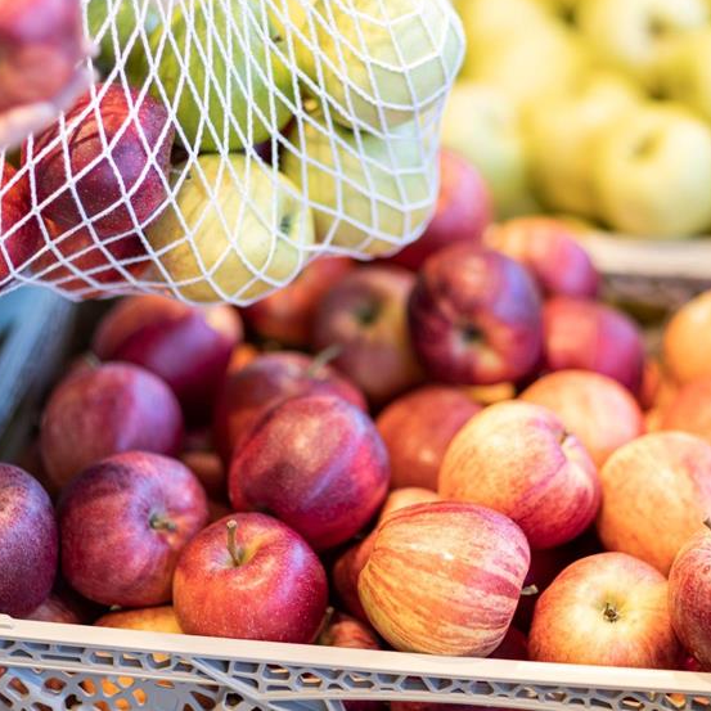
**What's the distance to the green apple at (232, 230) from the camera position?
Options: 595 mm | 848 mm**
848 mm

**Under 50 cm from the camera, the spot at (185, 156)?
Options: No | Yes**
No

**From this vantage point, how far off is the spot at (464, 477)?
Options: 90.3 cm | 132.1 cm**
90.3 cm

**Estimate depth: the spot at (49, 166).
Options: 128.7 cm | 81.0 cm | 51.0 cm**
81.0 cm

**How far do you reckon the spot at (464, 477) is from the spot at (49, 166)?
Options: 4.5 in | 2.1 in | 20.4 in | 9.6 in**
9.6 in

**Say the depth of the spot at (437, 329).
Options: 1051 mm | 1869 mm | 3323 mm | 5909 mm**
1051 mm

